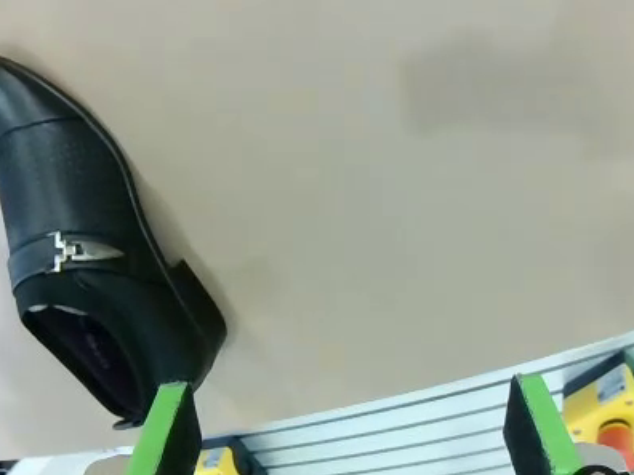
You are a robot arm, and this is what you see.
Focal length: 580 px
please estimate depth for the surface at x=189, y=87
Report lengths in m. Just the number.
0.327
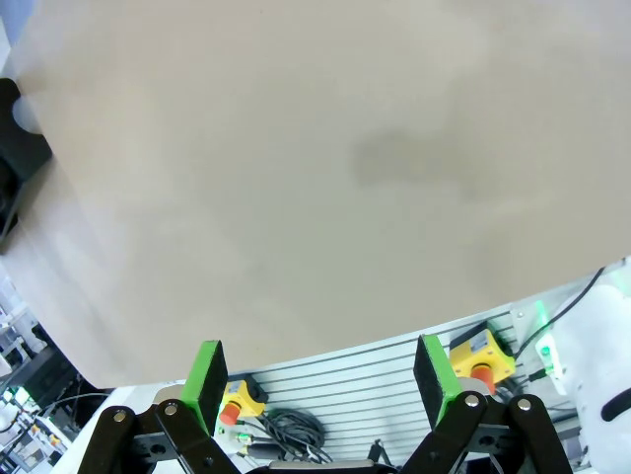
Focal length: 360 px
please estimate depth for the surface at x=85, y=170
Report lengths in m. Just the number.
0.385
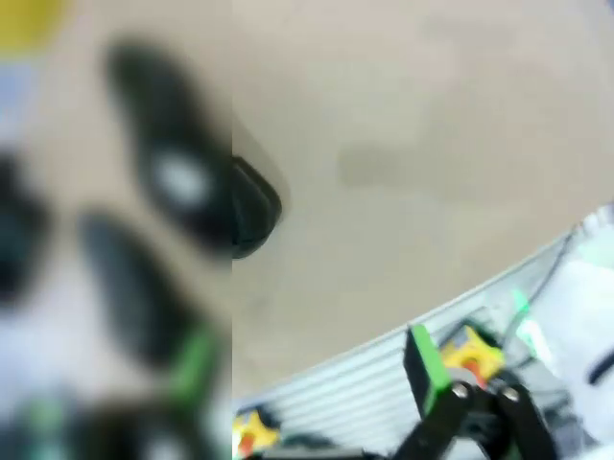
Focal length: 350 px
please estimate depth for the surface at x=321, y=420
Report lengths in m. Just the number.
0.667
